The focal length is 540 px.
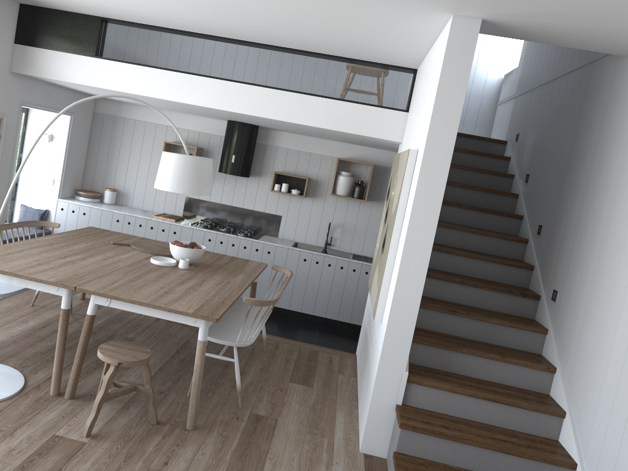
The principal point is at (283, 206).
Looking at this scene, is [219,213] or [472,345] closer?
[472,345]

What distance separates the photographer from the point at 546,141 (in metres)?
4.79

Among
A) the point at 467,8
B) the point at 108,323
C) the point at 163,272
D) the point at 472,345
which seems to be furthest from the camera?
the point at 108,323

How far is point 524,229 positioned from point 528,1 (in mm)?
2490

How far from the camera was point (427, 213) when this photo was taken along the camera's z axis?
3.41 metres

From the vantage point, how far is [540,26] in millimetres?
3224

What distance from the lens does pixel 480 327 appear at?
3967mm

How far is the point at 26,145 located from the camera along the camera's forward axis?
7.03m

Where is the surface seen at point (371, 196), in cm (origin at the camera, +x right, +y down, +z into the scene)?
(116, -13, 707)

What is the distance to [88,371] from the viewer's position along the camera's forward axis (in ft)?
13.0

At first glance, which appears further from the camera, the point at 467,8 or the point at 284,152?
the point at 284,152

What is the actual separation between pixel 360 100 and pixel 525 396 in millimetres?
2940

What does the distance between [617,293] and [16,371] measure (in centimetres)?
386

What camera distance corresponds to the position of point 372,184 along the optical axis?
7058mm

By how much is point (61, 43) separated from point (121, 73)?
699 millimetres

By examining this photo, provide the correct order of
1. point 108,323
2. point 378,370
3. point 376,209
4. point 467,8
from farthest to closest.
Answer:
1. point 376,209
2. point 108,323
3. point 378,370
4. point 467,8

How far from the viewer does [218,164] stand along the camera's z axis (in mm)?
7297

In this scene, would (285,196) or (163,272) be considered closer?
(163,272)

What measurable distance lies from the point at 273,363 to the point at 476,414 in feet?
6.18

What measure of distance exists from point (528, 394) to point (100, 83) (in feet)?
15.3

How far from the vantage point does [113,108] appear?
7.44m

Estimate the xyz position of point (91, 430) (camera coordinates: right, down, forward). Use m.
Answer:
(-1.11, 1.31, 3.15)

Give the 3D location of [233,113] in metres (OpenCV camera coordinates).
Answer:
(-0.50, -0.94, 5.47)
